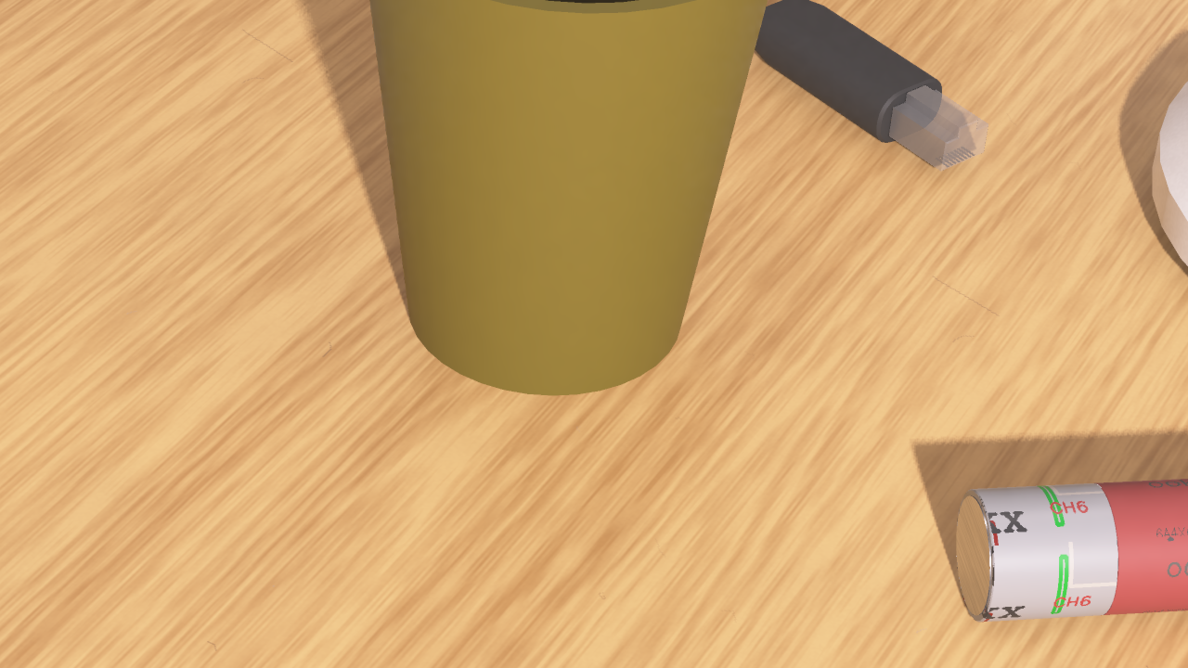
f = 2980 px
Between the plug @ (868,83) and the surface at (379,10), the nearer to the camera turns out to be the surface at (379,10).
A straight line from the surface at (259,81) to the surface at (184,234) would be 5.3 cm long.
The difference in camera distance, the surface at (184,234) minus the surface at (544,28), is 8.7 cm.
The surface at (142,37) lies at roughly 59.5 cm from the camera.
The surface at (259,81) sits 58.6 cm from the camera.
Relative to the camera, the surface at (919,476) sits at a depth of 50.2 cm.
